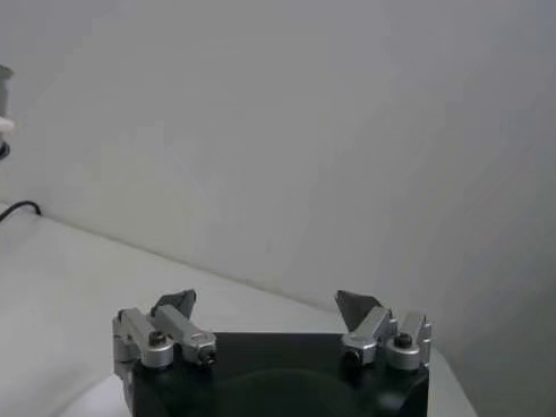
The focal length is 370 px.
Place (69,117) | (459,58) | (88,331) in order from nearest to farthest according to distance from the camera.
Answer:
(88,331) < (459,58) < (69,117)

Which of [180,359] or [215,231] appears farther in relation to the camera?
[215,231]

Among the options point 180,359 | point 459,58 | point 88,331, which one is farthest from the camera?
point 459,58

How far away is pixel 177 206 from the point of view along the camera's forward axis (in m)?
0.54

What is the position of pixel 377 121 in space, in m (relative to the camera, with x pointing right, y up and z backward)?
(0.124, 0.109, -0.478)

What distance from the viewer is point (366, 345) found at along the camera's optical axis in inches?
5.97

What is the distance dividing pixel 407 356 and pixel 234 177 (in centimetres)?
39.9

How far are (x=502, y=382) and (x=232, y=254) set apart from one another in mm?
413

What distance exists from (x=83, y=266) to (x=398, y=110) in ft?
1.46

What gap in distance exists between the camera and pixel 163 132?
520 mm

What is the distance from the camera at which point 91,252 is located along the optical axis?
1.657 ft

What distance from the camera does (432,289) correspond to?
20.28 inches

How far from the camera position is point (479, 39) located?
44.6 centimetres

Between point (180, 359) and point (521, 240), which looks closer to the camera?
point (180, 359)

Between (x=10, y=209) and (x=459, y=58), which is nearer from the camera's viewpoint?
(x=459, y=58)

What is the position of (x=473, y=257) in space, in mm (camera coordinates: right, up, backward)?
(253, -64, -500)

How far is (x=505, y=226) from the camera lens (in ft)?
1.60

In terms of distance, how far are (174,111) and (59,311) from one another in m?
0.30

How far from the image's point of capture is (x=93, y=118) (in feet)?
1.74

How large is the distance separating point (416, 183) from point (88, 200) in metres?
0.47

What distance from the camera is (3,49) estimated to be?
1.741 feet

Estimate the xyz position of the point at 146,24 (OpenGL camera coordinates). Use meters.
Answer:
(-0.183, 0.255, -0.500)

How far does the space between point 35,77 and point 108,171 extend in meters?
0.18
